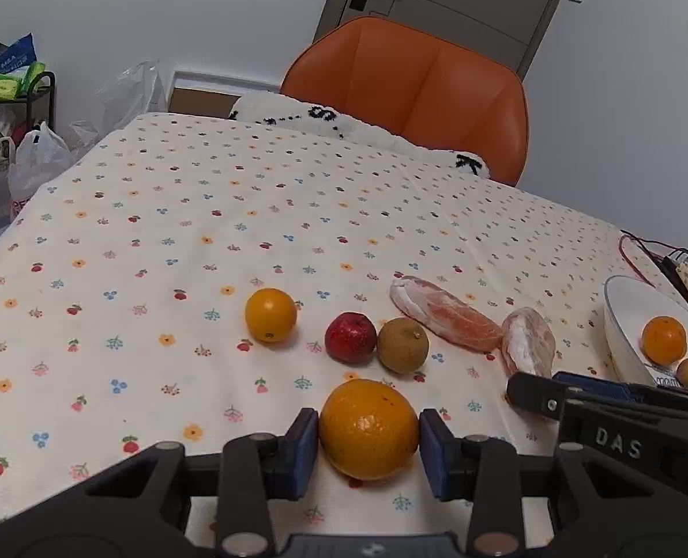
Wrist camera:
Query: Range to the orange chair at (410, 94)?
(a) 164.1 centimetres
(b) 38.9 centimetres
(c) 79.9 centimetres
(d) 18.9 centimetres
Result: c
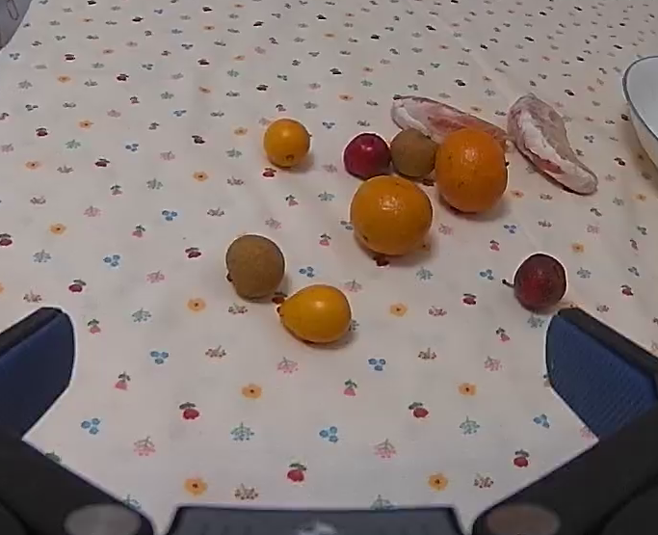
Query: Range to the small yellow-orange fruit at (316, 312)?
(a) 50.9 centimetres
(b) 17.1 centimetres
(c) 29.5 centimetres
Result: c
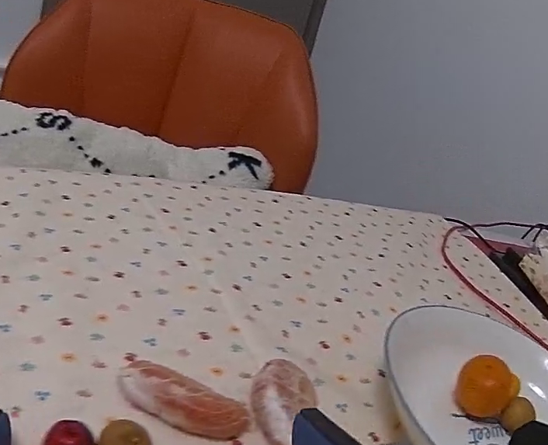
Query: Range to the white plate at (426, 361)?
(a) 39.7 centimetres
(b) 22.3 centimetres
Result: a
